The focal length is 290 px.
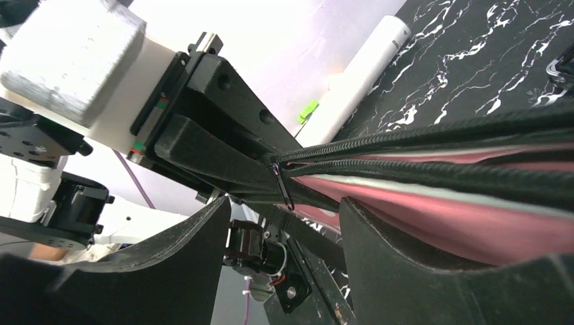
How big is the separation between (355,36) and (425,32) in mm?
192

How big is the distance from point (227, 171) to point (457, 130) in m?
0.113

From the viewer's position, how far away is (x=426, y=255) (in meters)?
0.075

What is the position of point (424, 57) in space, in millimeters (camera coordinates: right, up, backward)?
(260, 205, -553)

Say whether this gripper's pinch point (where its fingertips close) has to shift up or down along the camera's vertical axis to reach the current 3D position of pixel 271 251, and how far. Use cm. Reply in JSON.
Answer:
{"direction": "down", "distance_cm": 14.2}

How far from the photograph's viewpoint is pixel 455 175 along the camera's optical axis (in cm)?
8.0

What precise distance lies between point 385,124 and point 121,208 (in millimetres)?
471

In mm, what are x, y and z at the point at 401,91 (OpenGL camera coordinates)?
(218, 143, -560)

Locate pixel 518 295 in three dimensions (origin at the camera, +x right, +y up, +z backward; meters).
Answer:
(0.030, -0.017, -0.038)

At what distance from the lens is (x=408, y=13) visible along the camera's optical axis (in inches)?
25.14

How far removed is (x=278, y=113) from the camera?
77.0cm

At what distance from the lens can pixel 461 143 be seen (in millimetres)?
77

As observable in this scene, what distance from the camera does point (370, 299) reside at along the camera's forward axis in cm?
9.1

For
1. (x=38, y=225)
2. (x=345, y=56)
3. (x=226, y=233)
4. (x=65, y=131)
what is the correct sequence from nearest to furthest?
(x=226, y=233) < (x=65, y=131) < (x=38, y=225) < (x=345, y=56)

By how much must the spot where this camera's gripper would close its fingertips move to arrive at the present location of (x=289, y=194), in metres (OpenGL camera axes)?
(0.003, 0.003, -0.021)

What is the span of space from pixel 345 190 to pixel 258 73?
2.056 ft

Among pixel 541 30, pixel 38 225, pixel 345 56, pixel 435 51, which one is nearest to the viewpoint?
pixel 38 225

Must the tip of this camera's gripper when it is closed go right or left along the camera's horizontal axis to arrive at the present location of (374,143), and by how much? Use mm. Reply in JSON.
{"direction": "right", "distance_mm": 30}

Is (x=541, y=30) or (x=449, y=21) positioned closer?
(x=541, y=30)

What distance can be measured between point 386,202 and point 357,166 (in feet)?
0.059

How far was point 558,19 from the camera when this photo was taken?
0.410 meters

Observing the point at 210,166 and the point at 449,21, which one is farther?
the point at 449,21

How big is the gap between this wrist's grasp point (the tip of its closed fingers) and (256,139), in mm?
42

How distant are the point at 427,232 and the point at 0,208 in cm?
44.1

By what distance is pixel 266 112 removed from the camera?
0.170 m

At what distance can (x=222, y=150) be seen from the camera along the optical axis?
0.506 feet

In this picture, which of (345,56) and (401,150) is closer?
(401,150)
